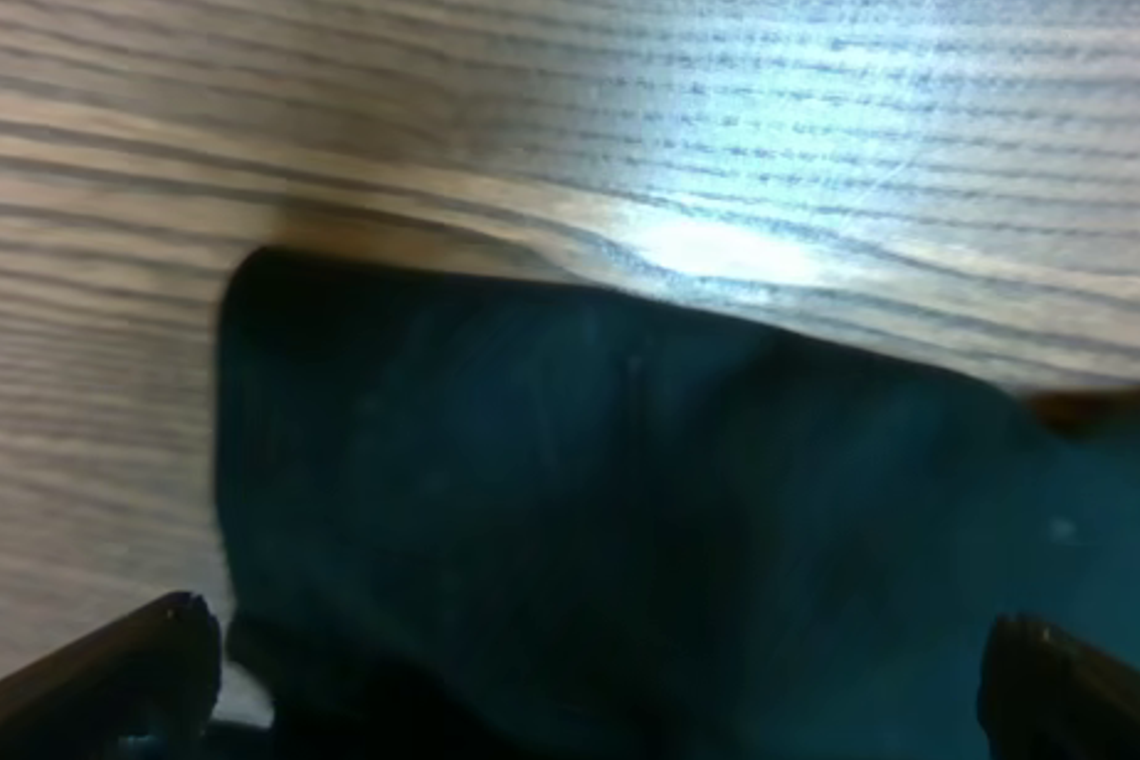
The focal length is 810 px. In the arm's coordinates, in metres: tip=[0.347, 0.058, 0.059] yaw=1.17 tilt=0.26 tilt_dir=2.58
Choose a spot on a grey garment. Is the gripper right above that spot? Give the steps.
Grey garment: at (682, 524)
Where the gripper would land: (584, 453)
Error right in the picture ≈ 0.021 m
Error up in the picture ≈ -0.016 m
Picture right, in the arm's axes = (cos(yaw), sin(yaw)) = (cos(1.17), sin(1.17)) = (0.390, 0.921)
Picture up, in the arm's axes = (-sin(yaw), cos(yaw)) = (-0.921, 0.390)
Move = error right · picture right + error up · picture up = 0.021 · (0.390, 0.921) + (-0.016) · (-0.921, 0.390) = (0.023, 0.013) m
Goal = tip + move = (0.347, 0.058) + (0.023, 0.013) = (0.370, 0.071) m
Length of the move = √(0.023² + 0.013²) = 0.026 m
Lined up (within 0.02 m)? 0.026 ≥ 0.02, so no
